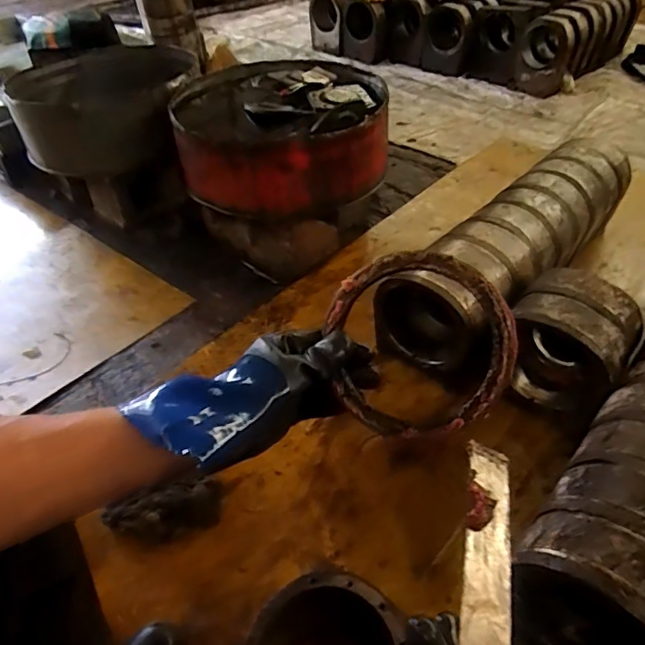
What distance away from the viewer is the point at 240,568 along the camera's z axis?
0.844 m

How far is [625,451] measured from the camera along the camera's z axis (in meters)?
0.722

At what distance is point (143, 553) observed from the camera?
2.821 ft

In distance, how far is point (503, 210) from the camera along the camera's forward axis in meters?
1.155

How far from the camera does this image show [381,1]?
247.3cm

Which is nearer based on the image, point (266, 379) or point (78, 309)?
point (266, 379)

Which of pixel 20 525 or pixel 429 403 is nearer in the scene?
pixel 20 525

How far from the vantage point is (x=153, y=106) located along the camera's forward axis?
4.546 ft

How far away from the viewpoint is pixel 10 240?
1.521 meters

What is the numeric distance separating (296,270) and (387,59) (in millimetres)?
1694

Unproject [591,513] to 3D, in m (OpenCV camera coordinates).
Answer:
(0.339, 0.241, 0.657)

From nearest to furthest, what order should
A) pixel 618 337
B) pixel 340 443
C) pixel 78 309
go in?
pixel 618 337
pixel 340 443
pixel 78 309

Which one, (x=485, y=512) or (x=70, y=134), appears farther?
(x=70, y=134)

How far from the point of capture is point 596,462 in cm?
72.9

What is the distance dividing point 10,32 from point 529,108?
89.83 inches

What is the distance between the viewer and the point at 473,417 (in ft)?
1.379

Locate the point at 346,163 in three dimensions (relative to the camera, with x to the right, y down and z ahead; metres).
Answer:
(0.054, -0.365, 1.197)

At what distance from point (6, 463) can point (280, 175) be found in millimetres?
927

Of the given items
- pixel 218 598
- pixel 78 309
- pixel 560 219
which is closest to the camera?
pixel 218 598

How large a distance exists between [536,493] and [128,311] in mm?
993

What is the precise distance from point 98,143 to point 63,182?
23.5cm

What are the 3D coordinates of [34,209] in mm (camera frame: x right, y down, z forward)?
(-915, -359, 1654)

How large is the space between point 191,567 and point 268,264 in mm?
777
